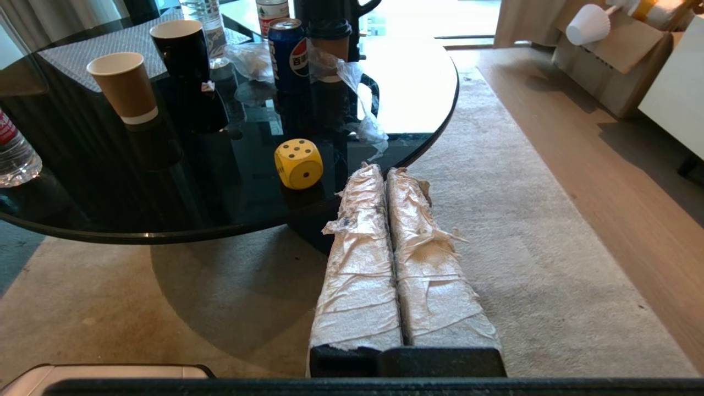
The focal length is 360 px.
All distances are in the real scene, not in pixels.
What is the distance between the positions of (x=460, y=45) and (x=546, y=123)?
0.774 meters

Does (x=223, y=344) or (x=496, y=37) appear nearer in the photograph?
(x=223, y=344)

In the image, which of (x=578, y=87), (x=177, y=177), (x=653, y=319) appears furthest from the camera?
(x=578, y=87)

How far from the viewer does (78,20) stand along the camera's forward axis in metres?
1.542

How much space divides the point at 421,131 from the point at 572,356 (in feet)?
1.942

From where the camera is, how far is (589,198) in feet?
3.537

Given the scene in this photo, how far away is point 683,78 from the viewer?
107.4 centimetres

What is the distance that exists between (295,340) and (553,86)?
1554mm

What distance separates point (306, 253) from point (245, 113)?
44.0 centimetres

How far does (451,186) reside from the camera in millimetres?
1116

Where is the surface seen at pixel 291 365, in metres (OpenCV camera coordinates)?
(-0.127, 0.344, 0.737)

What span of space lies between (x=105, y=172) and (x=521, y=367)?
32.85 inches

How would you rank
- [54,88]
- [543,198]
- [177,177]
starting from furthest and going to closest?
1. [543,198]
2. [54,88]
3. [177,177]

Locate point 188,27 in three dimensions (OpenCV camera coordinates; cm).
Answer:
(-29.4, -31.1, 63.1)

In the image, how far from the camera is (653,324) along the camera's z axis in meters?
0.790

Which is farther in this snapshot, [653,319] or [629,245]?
[629,245]

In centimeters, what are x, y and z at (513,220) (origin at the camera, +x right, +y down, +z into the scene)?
(46.5, 5.8, 101.5)

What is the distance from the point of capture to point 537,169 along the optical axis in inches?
46.27

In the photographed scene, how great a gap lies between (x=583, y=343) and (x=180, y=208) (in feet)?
2.758

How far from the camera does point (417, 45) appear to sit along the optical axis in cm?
81.1

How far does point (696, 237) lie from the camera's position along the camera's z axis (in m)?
0.968

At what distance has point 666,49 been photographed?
1.181 metres

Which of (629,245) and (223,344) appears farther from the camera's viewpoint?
(629,245)
